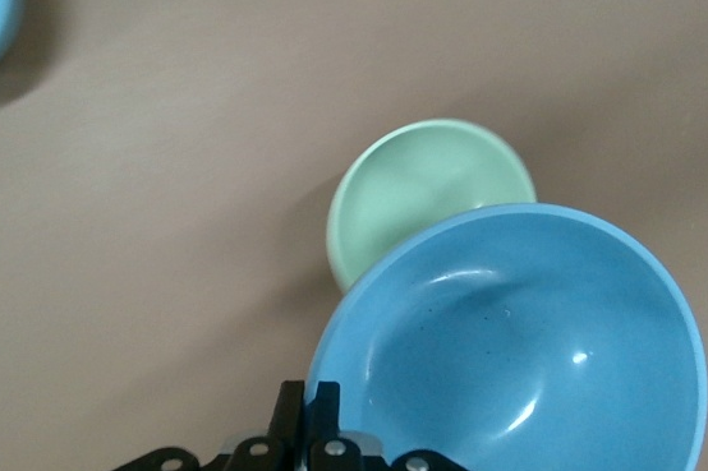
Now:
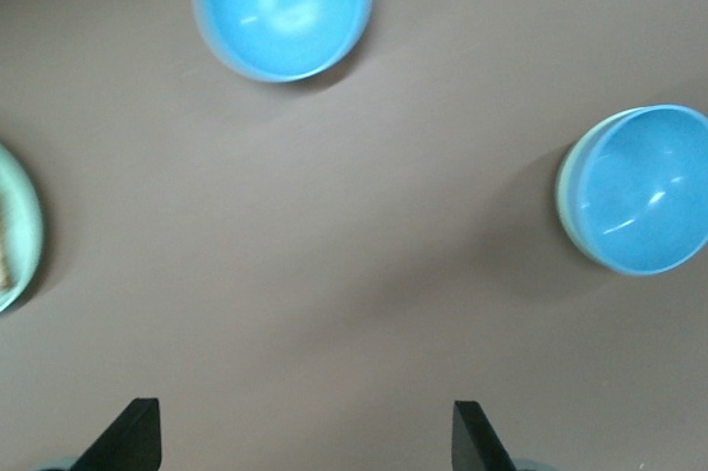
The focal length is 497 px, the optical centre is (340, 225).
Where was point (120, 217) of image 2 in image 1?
out of view
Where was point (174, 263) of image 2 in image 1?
out of view
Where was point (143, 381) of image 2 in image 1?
out of view
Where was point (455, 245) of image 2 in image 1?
[222, 307]
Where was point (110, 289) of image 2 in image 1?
out of view
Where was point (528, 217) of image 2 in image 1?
[313, 263]
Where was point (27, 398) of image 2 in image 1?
out of view
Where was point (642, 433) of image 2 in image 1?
out of view
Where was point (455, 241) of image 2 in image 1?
[221, 302]
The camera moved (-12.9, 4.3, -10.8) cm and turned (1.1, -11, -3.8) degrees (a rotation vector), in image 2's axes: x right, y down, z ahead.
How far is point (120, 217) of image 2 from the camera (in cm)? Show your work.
Match in image 1: out of view, so can't triangulate
Depth: about 48.3 cm
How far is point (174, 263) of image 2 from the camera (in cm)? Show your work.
Match in image 1: out of view, so can't triangulate
Depth: about 48.7 cm
